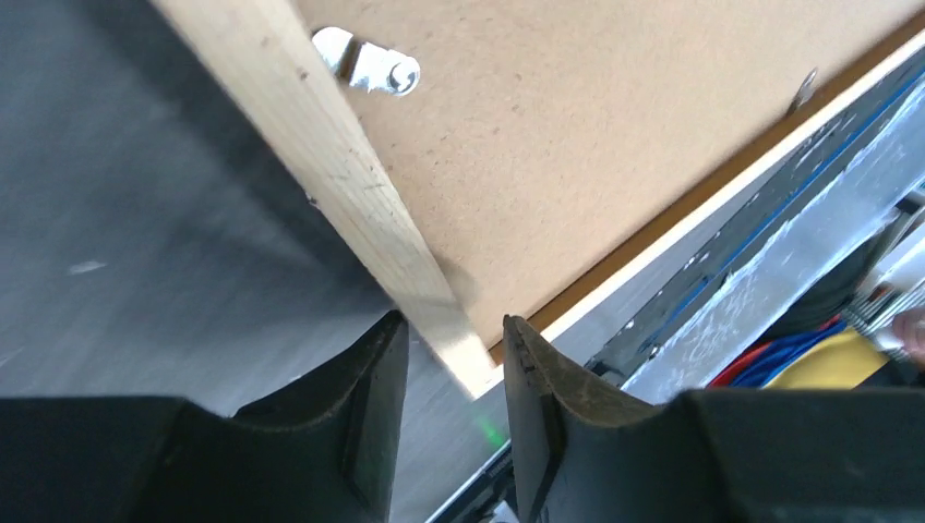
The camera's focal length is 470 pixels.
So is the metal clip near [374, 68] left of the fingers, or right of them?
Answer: left
